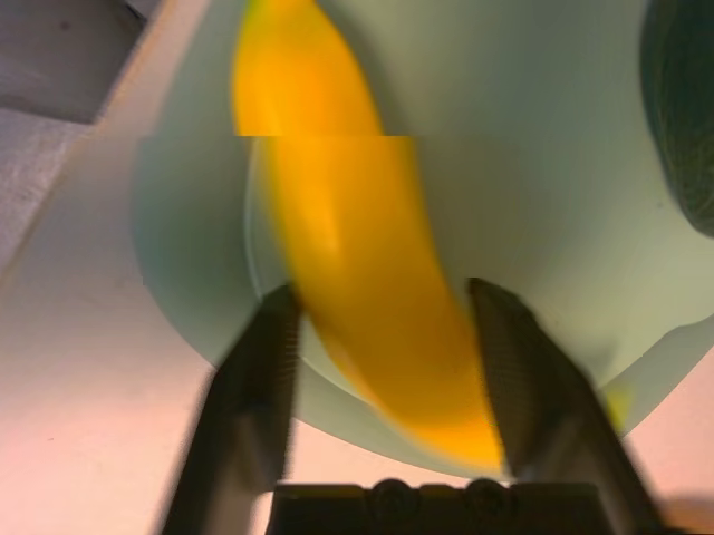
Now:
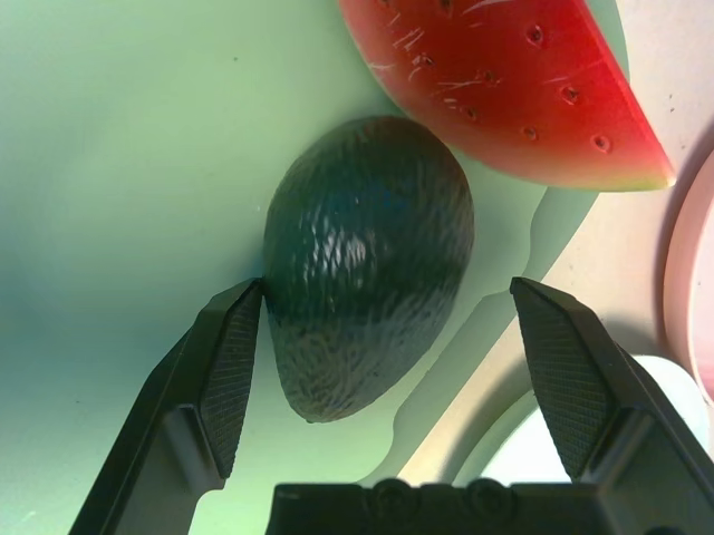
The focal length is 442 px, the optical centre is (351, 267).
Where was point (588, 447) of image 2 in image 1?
on the gripper
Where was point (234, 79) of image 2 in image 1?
out of view
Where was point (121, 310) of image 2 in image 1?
[513, 146]
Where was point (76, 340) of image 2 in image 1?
[474, 178]
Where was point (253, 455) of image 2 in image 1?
[609, 296]
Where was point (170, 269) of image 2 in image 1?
[560, 100]
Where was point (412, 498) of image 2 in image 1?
on the gripper
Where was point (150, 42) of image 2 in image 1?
out of view
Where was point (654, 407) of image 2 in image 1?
on the gripper
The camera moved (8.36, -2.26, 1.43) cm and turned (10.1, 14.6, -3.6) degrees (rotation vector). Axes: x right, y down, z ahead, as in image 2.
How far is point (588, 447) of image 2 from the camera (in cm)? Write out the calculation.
Same point in image 1: it moves with the camera, so can't triangulate
Estimated depth ~ 8.6 cm
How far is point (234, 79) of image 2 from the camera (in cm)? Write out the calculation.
Same point in image 1: out of view, so can't triangulate
Estimated depth ~ 12.9 cm
